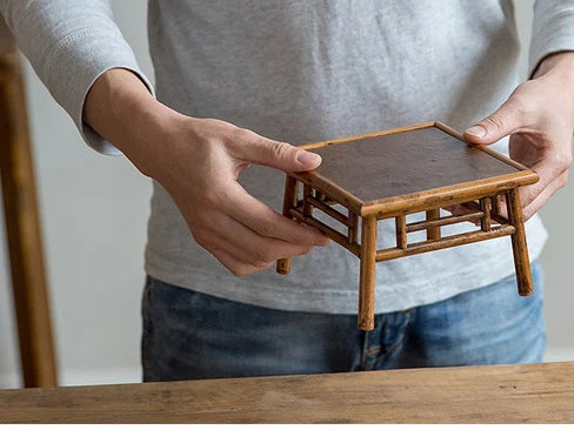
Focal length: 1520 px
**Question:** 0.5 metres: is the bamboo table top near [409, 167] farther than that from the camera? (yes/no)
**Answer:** Yes.

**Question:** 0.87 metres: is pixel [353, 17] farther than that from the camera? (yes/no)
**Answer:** Yes.

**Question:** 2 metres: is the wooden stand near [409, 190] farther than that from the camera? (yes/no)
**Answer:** No.

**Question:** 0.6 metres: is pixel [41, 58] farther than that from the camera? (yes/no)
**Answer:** Yes.

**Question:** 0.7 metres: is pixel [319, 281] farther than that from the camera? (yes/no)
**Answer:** Yes.

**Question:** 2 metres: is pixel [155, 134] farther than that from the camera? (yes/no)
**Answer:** No.

